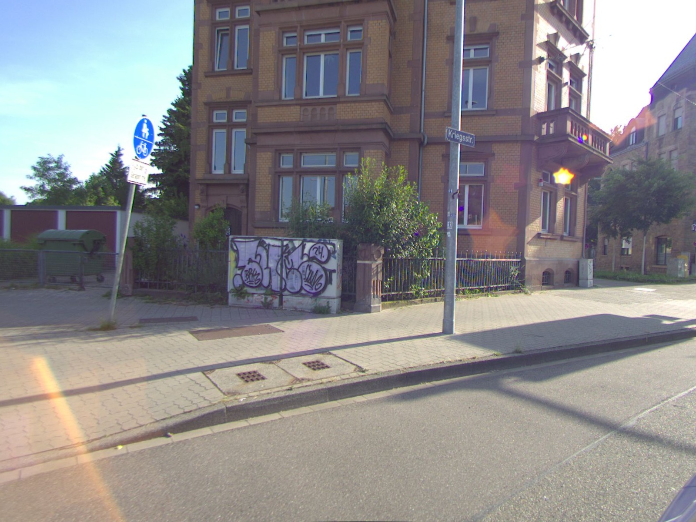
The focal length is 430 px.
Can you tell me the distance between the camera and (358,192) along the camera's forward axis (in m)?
8.53

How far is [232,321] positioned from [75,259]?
19.7 feet

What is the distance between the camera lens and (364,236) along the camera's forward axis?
869 centimetres

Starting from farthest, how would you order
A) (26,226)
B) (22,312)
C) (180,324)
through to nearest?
(26,226)
(22,312)
(180,324)

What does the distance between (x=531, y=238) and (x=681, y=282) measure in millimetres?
10876

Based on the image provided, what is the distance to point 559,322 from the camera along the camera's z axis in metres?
7.86

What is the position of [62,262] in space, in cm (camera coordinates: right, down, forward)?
(-690, 2, 1074)

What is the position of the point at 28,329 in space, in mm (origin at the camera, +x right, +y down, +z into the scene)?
(-4389, 915, 6134)

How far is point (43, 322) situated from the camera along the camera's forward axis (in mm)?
6736

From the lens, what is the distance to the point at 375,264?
850cm

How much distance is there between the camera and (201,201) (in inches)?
645

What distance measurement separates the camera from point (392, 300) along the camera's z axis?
901cm

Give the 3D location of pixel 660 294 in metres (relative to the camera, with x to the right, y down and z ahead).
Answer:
(10.19, 1.06, 13.72)

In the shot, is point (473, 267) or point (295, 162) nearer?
point (473, 267)

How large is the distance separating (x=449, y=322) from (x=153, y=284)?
717cm

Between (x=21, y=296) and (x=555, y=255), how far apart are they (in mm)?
15275

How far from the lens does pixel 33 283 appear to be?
453 inches

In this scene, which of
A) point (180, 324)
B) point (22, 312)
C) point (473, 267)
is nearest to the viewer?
point (180, 324)

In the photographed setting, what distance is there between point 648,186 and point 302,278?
79.9 ft

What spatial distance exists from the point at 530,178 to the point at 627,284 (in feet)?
24.0

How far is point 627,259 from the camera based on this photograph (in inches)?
1682

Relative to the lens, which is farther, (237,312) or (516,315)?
(516,315)

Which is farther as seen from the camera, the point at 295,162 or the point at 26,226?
the point at 26,226
